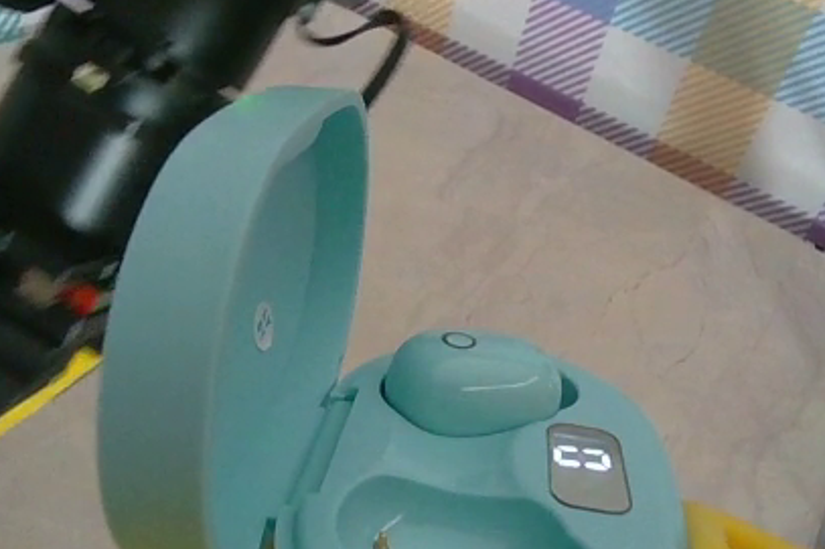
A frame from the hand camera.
To help someone find the earbud at (463, 383), should I tell them to look left of the lid in the image?
No.

Counting objects from the left edge of the photo, would the earbud at (463, 383) be counted before the lid?
No.

Towing the earbud at (463, 383) and the lid away from the lens together, is the earbud at (463, 383) the trailing one?
No.

If a photographer sorted just the lid and the earbud at (463, 383) into near and far layers, would the lid go in the foreground or the background?
The foreground.

If y coordinates were measured upward from the bottom edge of the photo, which of the earbud at (463, 383) or the lid would have the larger y?
The lid.

